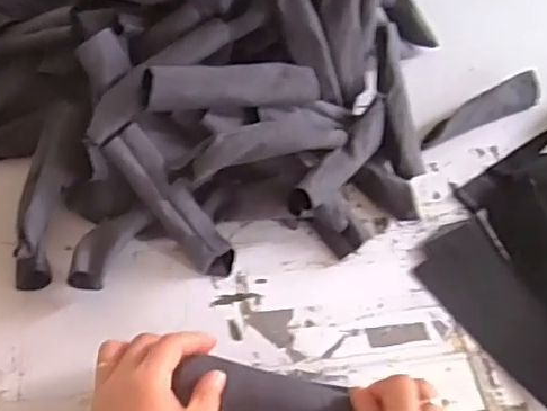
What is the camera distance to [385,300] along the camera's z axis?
1.785 ft

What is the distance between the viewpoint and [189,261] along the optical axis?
0.525 m

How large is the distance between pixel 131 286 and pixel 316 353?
0.509 feet

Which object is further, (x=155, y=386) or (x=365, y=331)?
(x=365, y=331)

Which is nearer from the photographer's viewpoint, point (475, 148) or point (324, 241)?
point (324, 241)

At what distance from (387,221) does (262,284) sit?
13.3 centimetres

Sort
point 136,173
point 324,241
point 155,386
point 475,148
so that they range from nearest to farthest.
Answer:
point 155,386 → point 136,173 → point 324,241 → point 475,148

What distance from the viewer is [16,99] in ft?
1.781

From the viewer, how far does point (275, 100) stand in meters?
0.542

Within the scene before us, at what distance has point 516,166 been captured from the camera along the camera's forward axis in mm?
619

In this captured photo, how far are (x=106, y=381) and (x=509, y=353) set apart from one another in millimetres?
320

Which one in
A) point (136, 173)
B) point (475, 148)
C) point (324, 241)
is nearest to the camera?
point (136, 173)

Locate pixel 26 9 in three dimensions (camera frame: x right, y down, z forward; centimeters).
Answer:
(-23.4, -18.6, 58.2)

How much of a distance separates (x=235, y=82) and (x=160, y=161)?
0.301 ft

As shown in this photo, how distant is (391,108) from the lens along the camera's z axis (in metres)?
0.593

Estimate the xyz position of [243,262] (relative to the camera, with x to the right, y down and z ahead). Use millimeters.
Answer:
(-26, 48, 540)

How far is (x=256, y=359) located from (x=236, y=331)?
26 mm

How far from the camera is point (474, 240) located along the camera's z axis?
581 mm

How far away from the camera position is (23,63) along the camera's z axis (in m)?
0.539

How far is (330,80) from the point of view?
580mm

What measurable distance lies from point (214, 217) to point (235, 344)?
0.349 feet

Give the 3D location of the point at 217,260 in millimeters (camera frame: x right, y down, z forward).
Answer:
(-46, 46, 527)

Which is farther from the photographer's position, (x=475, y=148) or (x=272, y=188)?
(x=475, y=148)
